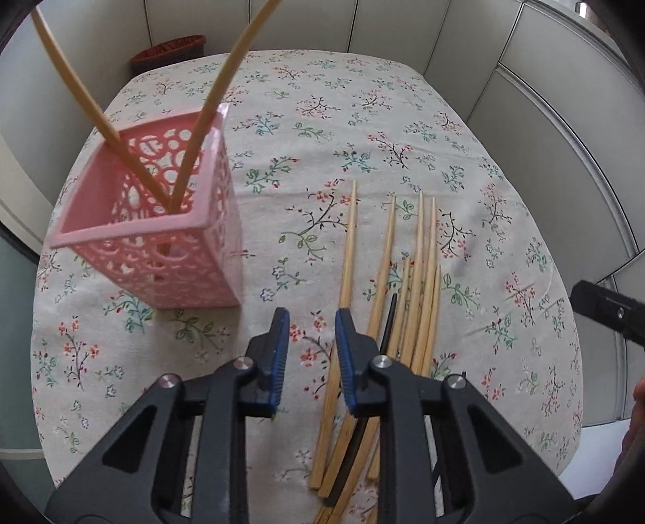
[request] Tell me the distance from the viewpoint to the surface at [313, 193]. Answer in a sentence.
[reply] The distance between the lens and the surface at [313, 193] is 20.4 cm.
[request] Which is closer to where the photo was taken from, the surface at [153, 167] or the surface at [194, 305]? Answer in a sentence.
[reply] Comparing the surface at [153, 167] with the surface at [194, 305], the nearer to the camera is the surface at [153, 167].
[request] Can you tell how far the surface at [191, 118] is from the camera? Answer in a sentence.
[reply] From the viewpoint of this photo, the surface at [191, 118] is 10.0 cm away.
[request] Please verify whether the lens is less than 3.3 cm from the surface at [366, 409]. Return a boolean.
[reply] false
